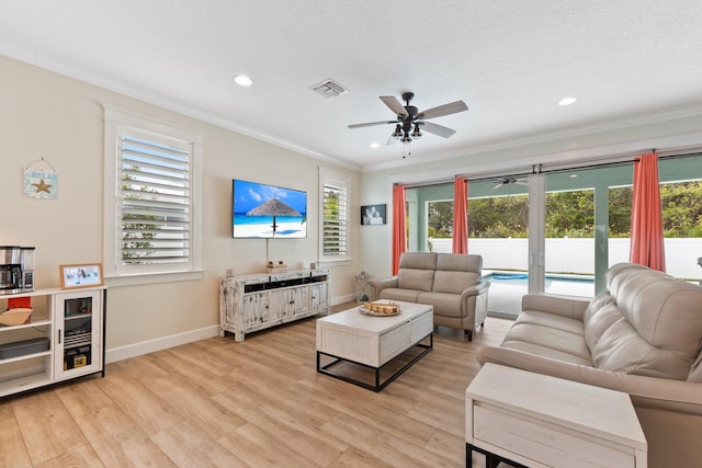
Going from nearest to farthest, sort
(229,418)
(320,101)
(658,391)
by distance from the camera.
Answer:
(658,391) → (229,418) → (320,101)

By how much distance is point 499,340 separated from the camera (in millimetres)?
3711

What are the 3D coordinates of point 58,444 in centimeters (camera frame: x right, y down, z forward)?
(-175, 126, 181)

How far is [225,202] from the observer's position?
3984 millimetres

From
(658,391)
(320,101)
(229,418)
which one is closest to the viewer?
(658,391)

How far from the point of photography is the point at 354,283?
6090 mm

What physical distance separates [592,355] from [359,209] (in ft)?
15.7

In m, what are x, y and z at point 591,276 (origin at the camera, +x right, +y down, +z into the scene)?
(3.35, 0.60, 4.22)

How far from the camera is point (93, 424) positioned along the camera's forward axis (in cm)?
200

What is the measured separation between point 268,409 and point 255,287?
1.83 meters

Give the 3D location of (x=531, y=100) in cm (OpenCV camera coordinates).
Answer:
(200, -148, 336)

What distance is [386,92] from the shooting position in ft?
10.3

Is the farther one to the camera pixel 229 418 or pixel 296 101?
pixel 296 101

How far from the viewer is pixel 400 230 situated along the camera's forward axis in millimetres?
5785

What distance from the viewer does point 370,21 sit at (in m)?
2.16

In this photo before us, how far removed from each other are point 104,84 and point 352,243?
173 inches

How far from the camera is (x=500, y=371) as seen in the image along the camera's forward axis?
1.60 metres

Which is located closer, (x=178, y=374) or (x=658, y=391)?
(x=658, y=391)

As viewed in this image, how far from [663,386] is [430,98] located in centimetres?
293

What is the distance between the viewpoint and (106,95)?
2.99 metres

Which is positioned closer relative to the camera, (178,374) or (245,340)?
(178,374)

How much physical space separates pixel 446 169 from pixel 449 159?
6.9 inches

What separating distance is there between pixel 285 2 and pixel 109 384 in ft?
10.7
